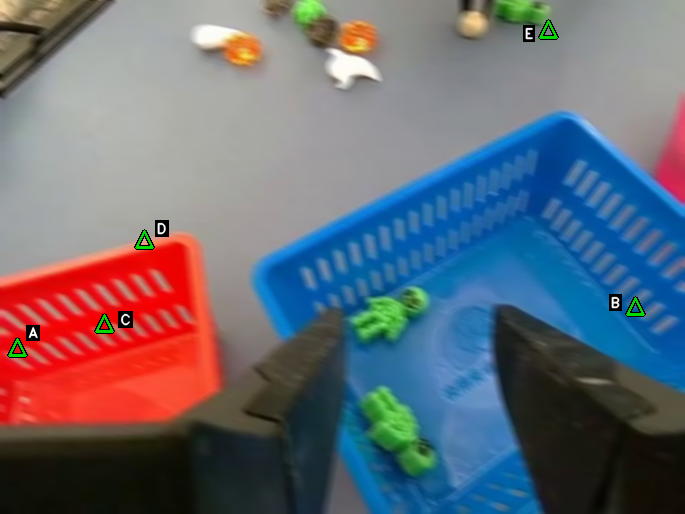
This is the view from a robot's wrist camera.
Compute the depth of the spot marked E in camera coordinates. approximately 313 mm
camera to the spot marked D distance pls approximately 249 mm
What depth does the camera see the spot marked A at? approximately 196 mm
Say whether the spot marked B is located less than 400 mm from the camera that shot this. yes
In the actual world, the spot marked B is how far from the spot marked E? approximately 216 mm
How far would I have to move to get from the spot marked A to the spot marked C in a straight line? approximately 35 mm
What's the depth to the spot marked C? approximately 198 mm
